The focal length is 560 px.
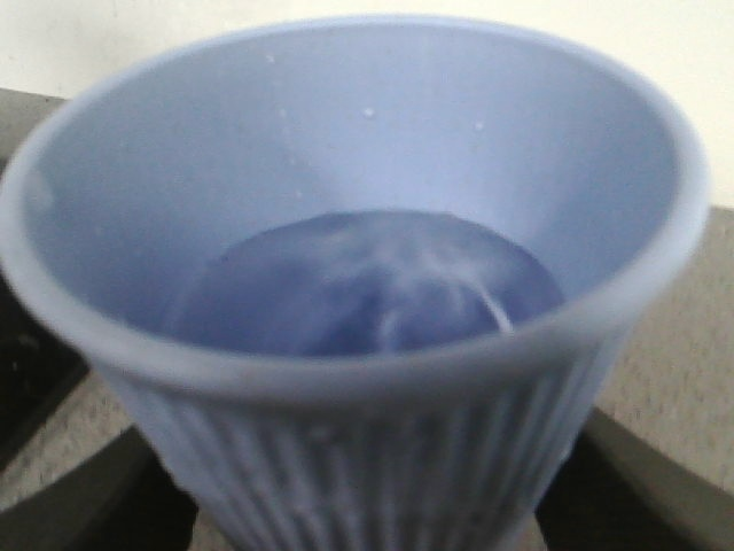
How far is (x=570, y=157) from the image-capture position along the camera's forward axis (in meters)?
0.09

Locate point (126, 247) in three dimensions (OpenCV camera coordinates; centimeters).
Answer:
(-3.8, -0.2, 8.8)

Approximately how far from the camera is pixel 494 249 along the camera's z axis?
0.11m

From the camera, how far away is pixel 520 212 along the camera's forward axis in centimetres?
10.2

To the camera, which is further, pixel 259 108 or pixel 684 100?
pixel 684 100

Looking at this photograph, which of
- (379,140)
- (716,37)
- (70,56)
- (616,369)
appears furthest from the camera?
(70,56)

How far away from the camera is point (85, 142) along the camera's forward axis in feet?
0.27

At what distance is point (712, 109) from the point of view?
1.088 ft

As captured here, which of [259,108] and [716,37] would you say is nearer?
[259,108]

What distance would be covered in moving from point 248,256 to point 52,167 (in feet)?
0.15

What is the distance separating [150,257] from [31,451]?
15.8 centimetres

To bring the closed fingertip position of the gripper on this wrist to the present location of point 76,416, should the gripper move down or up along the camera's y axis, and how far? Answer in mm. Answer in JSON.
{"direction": "down", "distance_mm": 27}

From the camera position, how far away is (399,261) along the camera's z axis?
12.5cm

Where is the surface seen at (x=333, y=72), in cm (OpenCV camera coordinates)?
(-0.7, -3.5, 10.4)

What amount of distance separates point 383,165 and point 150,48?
1.196 feet

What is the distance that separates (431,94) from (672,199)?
0.169 feet

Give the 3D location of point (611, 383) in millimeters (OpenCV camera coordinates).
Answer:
(104, 52, 244)

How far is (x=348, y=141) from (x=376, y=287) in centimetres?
3.3

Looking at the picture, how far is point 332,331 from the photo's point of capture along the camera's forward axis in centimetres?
12.6

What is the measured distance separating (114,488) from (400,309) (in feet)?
0.22

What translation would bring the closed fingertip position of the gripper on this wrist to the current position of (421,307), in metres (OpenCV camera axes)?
(0.011, -0.022, 0.007)

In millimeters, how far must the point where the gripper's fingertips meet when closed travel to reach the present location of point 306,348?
21

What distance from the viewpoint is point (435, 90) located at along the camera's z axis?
0.10m

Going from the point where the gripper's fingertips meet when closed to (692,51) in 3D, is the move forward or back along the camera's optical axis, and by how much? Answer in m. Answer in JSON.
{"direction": "forward", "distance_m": 0.201}

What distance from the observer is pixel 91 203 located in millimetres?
81

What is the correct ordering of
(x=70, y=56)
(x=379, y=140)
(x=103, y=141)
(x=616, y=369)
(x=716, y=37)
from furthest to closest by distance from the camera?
(x=70, y=56)
(x=716, y=37)
(x=616, y=369)
(x=379, y=140)
(x=103, y=141)
